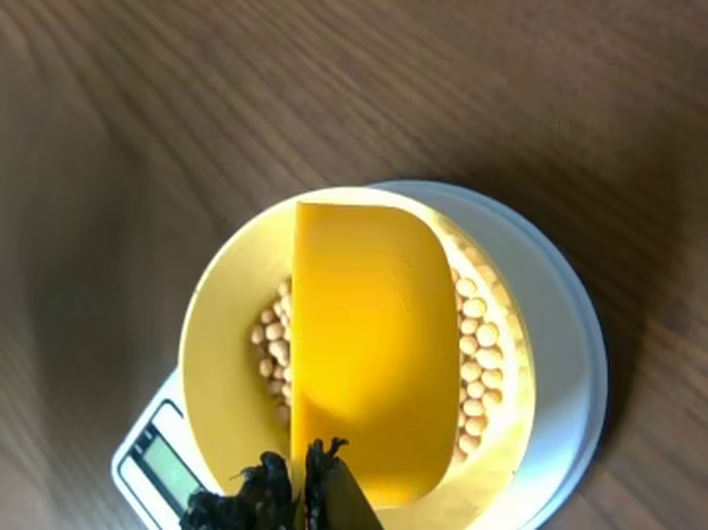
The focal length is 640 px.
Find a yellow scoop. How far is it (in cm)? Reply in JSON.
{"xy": [375, 359], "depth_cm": 11.5}
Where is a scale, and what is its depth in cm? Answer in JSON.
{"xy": [160, 473], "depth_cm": 30.6}
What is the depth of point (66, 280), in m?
0.360
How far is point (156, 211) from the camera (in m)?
0.335
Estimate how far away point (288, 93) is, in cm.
30.5
